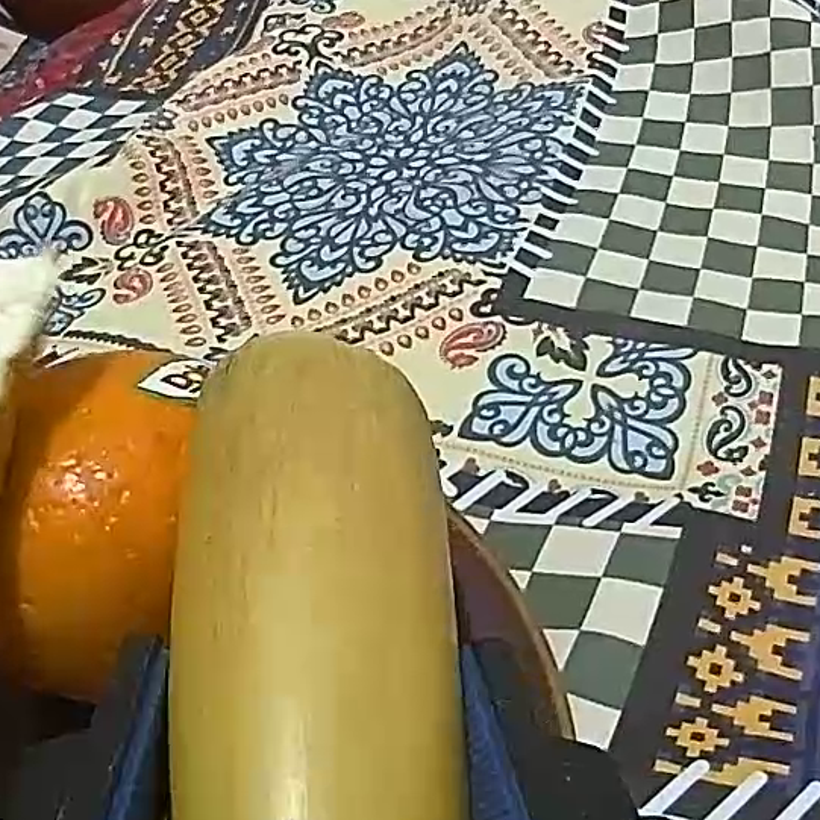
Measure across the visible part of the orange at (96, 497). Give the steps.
Actual span: about 6.0 cm
Opposite edges: (33, 687), (146, 352)
Span in pixels = sqrt((146 - 33)^2 + (687 - 352)^2) = 354 px
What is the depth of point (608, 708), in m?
0.153
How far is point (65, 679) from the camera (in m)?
0.144
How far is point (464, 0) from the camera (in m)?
0.344
